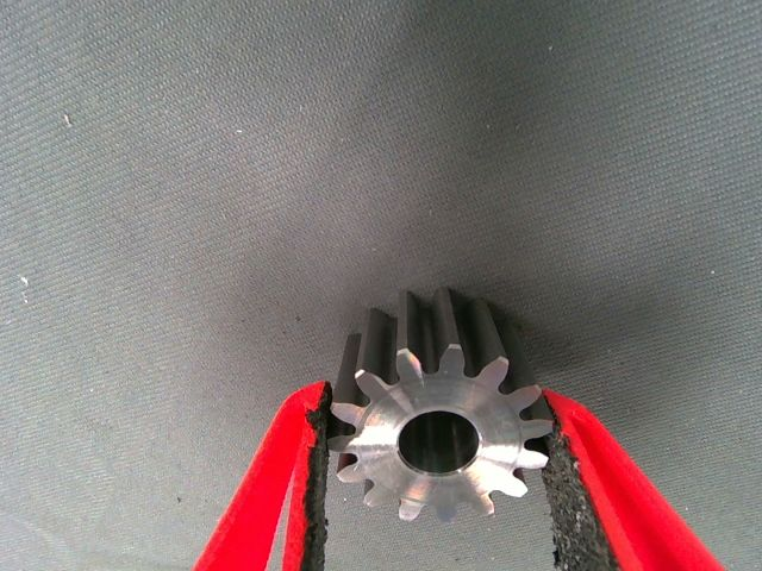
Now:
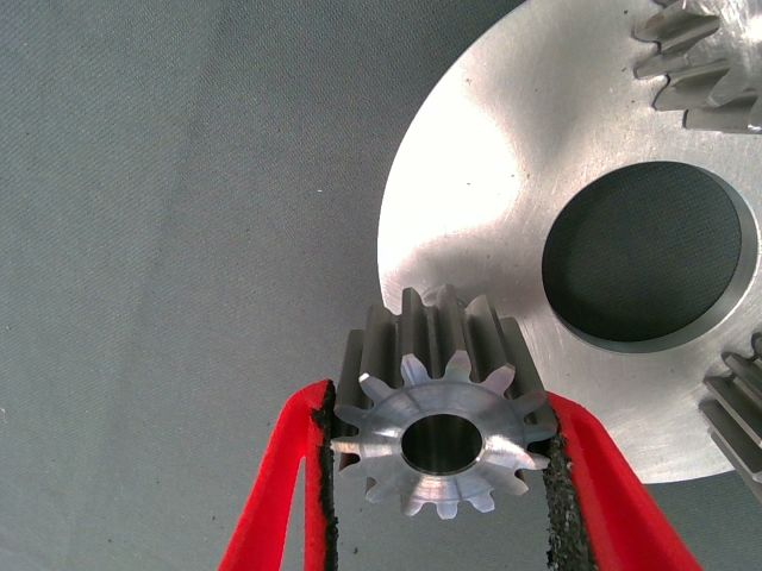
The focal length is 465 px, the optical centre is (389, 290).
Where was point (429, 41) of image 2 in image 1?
out of view
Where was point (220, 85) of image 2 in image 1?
out of view
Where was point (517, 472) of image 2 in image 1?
on the gripper
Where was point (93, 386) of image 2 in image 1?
[205, 250]
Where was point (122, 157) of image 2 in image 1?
out of view
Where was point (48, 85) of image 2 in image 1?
out of view
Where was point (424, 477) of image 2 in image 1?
moved
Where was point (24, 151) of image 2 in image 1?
out of view
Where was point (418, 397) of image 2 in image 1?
moved
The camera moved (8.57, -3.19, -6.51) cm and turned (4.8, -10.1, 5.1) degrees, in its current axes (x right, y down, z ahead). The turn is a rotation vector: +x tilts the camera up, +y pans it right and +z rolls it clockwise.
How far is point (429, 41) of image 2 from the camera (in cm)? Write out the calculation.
In image 1: out of view, so can't triangulate
Estimated depth ≈ 11.1 cm
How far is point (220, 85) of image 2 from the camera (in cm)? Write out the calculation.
In image 1: out of view, so can't triangulate
Estimated depth ≈ 12.2 cm
